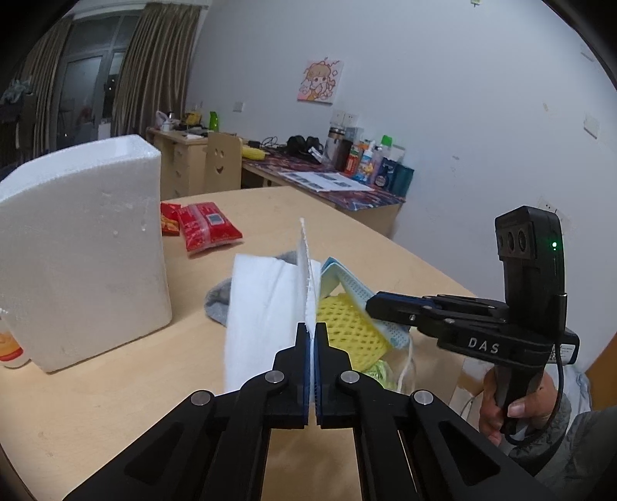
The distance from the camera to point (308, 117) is 126 cm.
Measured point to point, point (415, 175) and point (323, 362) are 112 cm apart.
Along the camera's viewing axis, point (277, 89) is 134 cm out.
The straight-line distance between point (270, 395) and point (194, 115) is 298 cm.
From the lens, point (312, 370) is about 9 cm away.
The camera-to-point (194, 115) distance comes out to 206 cm.
